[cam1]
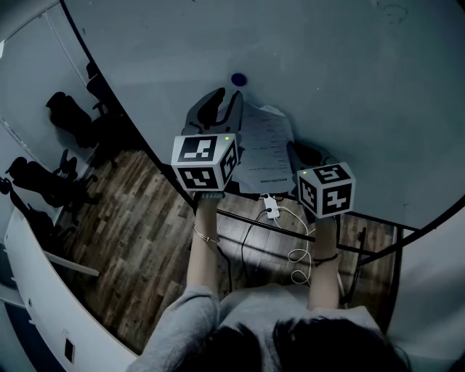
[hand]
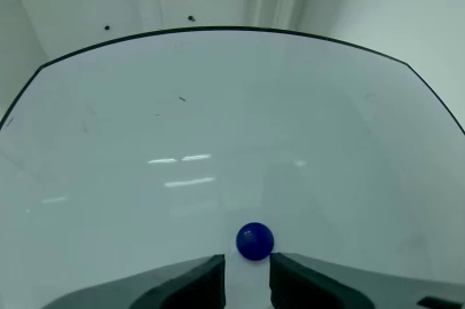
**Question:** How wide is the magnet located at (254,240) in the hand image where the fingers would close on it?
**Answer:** The magnet located at (254,240) in the hand image is roughly 28 mm across.

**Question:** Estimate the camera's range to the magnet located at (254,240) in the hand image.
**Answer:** The magnet located at (254,240) in the hand image appears at a camera distance of 122 mm.

